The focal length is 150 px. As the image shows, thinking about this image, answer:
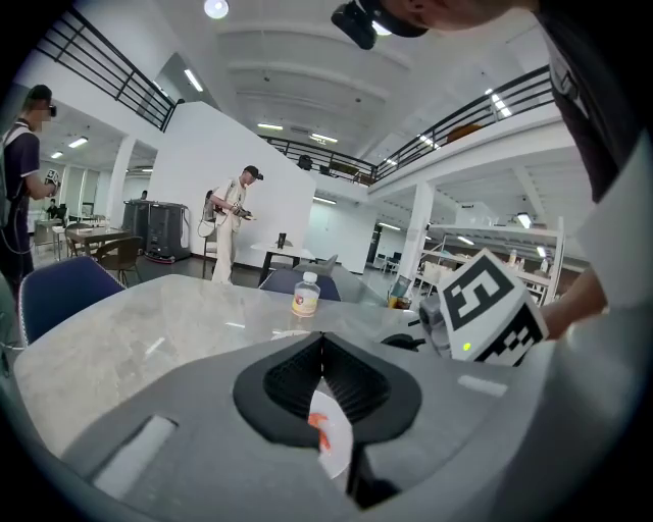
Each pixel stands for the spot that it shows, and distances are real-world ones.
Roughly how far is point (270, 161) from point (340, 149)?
6.06 meters

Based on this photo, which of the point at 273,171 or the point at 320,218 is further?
the point at 320,218

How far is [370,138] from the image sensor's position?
516.3 centimetres

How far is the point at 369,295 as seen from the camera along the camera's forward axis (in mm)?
3495

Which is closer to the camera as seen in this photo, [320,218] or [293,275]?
[293,275]

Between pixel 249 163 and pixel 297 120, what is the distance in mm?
5075

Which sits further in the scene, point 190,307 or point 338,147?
point 338,147

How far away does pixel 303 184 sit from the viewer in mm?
2907

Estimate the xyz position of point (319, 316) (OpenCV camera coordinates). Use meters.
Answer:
(-0.016, 0.193, 0.502)

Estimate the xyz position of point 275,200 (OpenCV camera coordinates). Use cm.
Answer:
(-94.7, -115.8, 283.0)

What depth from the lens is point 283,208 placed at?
9.511 ft

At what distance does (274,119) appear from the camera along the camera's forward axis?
530.9 cm

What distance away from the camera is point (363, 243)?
19.484 feet

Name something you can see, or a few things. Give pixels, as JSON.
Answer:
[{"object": "plate", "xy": [339, 450]}, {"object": "shrimp", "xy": [324, 433]}]

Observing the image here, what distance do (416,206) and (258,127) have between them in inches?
313.24

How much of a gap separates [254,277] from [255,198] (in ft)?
4.99

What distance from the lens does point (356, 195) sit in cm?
450.4

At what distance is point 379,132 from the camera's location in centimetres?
460.0
